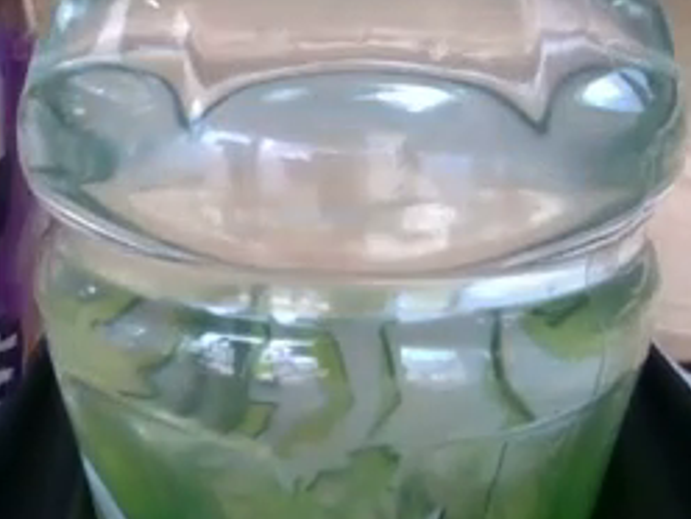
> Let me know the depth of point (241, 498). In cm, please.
8.0
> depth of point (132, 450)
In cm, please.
8.2
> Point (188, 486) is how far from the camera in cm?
8.1
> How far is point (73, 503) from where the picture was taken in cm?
9.0
